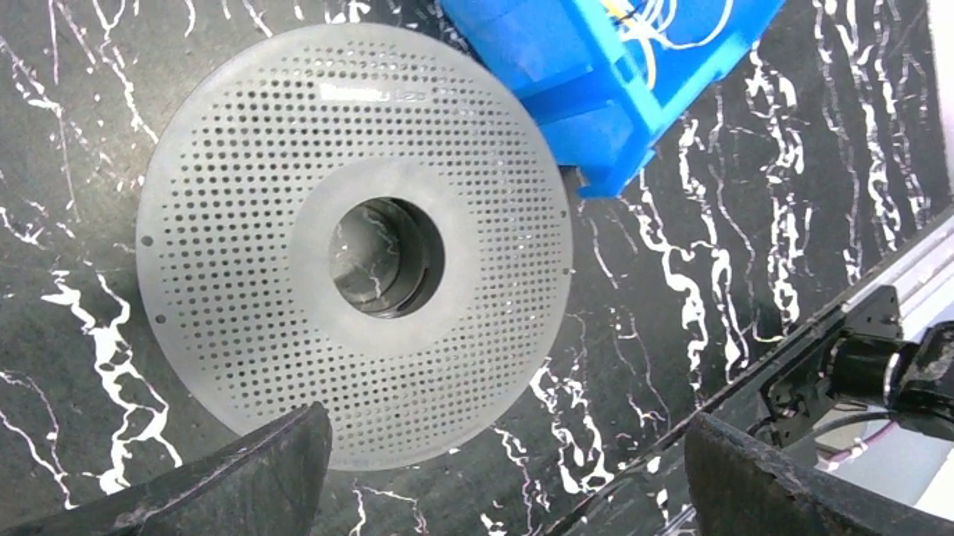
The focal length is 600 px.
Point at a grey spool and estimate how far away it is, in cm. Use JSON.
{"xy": [389, 318], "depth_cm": 27.8}
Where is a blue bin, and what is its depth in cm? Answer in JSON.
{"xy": [606, 63], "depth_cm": 26.1}
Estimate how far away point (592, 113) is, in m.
0.301
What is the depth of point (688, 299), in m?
0.459
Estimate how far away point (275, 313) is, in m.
0.250
